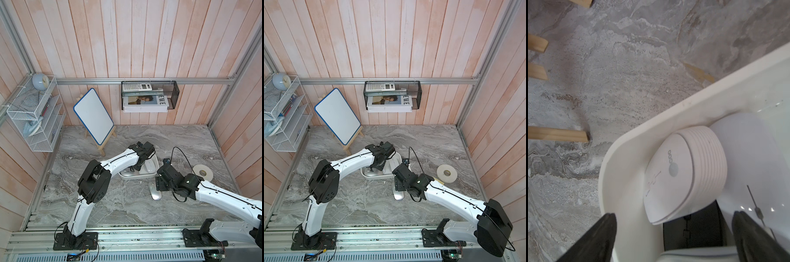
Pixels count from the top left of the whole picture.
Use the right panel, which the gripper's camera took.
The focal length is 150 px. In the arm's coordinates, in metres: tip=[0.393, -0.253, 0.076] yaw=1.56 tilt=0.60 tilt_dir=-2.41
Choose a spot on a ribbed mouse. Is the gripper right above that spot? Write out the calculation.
Ribbed mouse: pixel (686, 172)
Going straight down, the gripper lands at: (679, 210)
Offset right in the image ~ 0.005 m
Offset up in the image ~ 0.026 m
Image right, in the arm's axes = (cos(yaw), sin(yaw)) = (cos(1.56), sin(1.56)) = (0.011, 1.000)
Image up, in the arm's axes = (-sin(yaw), cos(yaw)) = (-1.000, 0.011)
Move = offset right * image right + offset up * image up = 0.005 * (0.011, 1.000) + 0.026 * (-1.000, 0.011) = (-0.026, 0.005) m
Goal = tip + move = (0.393, -0.253) + (-0.026, 0.005) = (0.367, -0.248) m
Length of the move = sqrt((-0.026)**2 + 0.005**2) = 0.026 m
Lined up (within 0.02 m)? 0.026 >= 0.02, so no
